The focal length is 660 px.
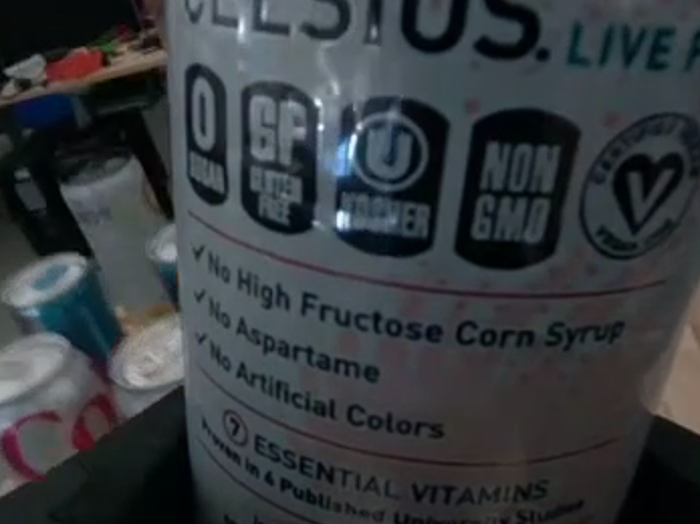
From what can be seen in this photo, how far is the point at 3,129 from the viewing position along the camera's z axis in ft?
10.724

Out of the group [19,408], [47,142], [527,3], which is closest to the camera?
[527,3]

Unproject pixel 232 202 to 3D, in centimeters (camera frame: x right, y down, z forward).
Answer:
(-1.1, -0.5, 6.0)

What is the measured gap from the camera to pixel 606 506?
7.3 cm

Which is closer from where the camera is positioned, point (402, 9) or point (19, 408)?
point (402, 9)

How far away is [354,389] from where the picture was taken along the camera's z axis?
0.197 ft

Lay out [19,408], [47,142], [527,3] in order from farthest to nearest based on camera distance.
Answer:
[47,142] > [19,408] > [527,3]

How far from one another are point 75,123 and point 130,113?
250mm

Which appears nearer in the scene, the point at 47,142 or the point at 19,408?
the point at 19,408

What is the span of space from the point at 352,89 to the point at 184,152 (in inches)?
0.82

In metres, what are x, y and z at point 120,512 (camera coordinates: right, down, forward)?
(-0.022, 0.024, 0.061)

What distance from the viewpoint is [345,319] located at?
0.058 m

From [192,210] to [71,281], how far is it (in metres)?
0.340

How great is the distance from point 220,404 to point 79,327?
331mm

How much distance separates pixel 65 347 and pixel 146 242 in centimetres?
14.9

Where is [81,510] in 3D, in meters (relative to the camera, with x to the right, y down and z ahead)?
(-0.026, 0.024, 0.060)

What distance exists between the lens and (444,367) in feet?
0.191

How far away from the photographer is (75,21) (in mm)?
4013

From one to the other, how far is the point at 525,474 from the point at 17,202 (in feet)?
11.055

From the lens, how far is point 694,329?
643mm

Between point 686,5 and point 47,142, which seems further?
point 47,142

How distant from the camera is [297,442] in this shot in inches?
2.53

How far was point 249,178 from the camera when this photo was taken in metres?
0.058
